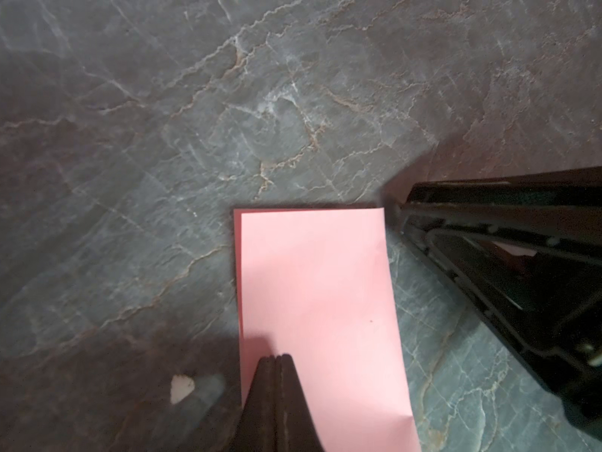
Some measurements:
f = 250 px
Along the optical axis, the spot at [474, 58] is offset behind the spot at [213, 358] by 4 inches.
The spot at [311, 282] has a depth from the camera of 4 inches.
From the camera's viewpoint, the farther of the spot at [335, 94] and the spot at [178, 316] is the spot at [335, 94].
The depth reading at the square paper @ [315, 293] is 4 inches.
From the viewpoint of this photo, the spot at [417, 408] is 5 inches away.
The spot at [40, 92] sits 3 inches from the camera.
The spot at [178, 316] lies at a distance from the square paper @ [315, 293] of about 2 inches.
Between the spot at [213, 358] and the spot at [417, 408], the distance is 4 inches.
